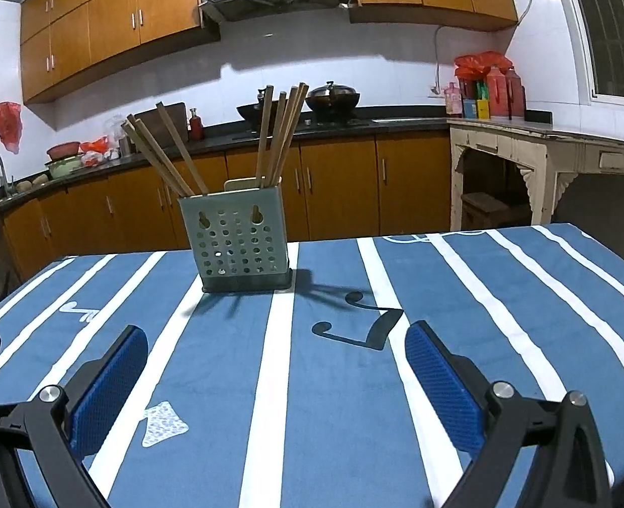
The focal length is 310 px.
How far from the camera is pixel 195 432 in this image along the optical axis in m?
0.215

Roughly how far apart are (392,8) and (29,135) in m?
2.784

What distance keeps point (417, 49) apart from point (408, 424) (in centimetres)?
220.5

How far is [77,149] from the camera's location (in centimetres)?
176.2

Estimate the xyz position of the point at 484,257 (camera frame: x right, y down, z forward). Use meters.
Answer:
(0.283, 0.008, 0.451)

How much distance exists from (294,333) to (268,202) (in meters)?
0.156

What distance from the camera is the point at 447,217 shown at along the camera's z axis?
1.605m

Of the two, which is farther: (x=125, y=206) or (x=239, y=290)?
(x=125, y=206)

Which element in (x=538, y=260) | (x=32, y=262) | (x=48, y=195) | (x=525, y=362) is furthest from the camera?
(x=48, y=195)

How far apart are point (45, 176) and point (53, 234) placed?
0.779 metres

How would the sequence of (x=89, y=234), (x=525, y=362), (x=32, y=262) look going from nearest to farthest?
(x=525, y=362)
(x=32, y=262)
(x=89, y=234)

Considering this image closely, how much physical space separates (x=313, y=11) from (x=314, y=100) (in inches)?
29.72

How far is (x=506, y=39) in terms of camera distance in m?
1.456

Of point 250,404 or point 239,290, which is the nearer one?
point 250,404

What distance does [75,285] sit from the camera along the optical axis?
0.452 m

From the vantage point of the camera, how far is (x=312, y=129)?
1.476 meters

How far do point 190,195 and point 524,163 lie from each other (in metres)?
0.969

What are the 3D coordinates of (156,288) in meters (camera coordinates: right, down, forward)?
(-0.241, 0.057, 0.439)

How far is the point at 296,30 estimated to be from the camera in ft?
5.409

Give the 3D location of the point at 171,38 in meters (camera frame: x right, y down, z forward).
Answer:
(-0.811, -1.293, 1.384)

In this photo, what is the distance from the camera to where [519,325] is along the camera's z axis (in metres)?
0.295

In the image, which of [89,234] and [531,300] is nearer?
[531,300]

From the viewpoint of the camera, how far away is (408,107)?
185.8 centimetres
